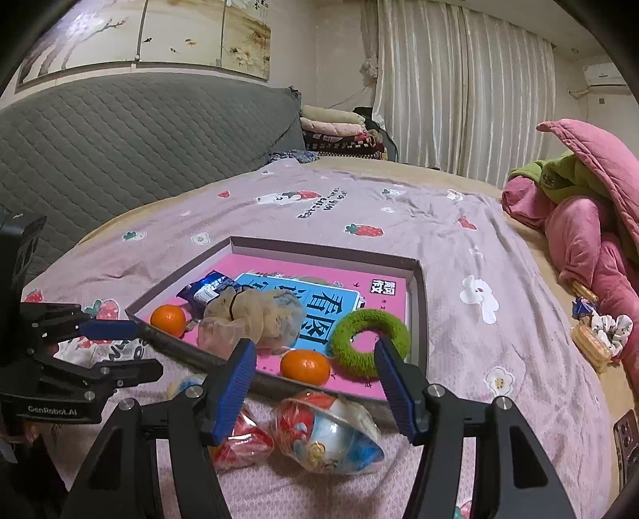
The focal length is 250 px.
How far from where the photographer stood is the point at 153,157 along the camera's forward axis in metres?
0.659

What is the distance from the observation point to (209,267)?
1.151ft

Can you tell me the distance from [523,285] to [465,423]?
376 millimetres

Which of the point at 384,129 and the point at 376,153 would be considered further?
the point at 384,129

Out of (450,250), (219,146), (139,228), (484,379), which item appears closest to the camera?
(484,379)

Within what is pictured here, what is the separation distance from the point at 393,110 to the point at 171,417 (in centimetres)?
280.0

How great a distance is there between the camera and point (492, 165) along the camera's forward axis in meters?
1.928

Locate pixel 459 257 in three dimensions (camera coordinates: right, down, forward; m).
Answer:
(0.250, -0.039, 0.380)

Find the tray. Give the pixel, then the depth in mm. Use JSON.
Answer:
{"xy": [419, 304], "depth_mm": 251}

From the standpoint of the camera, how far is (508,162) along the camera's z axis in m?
1.822

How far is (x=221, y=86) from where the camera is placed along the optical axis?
0.866 metres

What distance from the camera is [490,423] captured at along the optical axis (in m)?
0.055

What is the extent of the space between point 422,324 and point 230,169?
3.767ft

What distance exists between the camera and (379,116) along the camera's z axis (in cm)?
210.3

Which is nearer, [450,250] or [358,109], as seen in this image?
[450,250]

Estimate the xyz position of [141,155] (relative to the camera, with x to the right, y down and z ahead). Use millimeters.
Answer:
(-615, -434, 608)

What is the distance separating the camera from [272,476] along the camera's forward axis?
0.124 metres

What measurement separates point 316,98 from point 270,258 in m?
2.732
